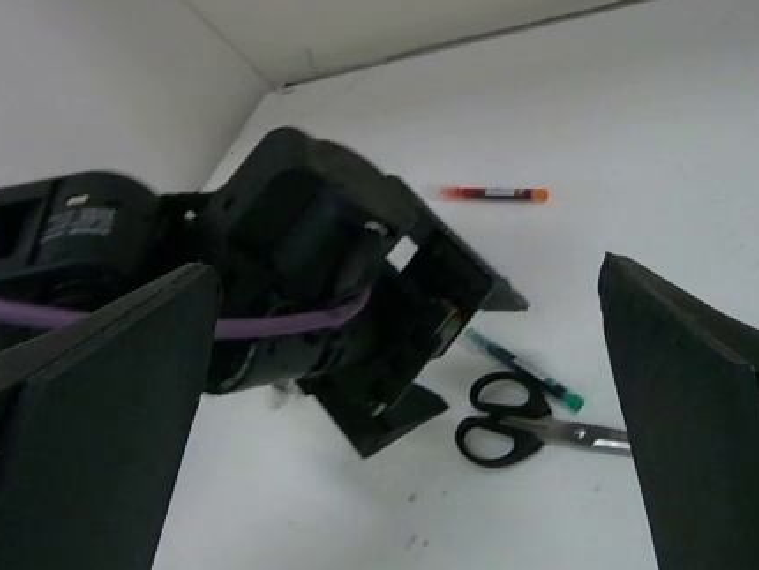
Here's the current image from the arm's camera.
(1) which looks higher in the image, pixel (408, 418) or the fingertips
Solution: The fingertips are higher in the image.
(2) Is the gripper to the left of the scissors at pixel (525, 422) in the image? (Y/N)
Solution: Y
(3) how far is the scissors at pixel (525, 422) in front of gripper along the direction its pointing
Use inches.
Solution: The scissors at pixel (525, 422): 3.5 in.
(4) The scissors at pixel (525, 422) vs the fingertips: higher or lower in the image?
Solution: In the image, the scissors at pixel (525, 422) appears lower than the fingertips.
